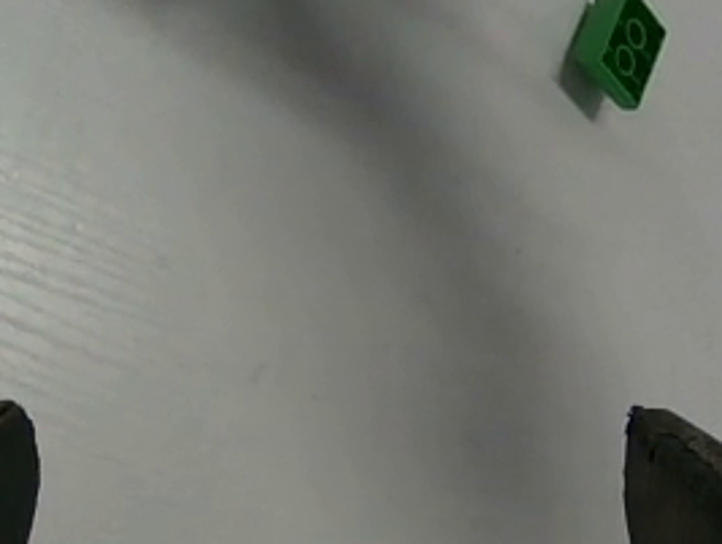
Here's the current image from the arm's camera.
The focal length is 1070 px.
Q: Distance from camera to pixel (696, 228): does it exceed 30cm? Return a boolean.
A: True
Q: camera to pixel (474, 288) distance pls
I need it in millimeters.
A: Roughly 423mm
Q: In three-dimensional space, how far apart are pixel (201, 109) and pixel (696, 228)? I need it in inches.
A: Roughly 11.1in
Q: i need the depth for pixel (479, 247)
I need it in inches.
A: Roughly 16.8in
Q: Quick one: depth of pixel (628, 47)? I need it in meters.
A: Roughly 0.472m
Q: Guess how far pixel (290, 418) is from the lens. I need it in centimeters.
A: Roughly 36.0cm
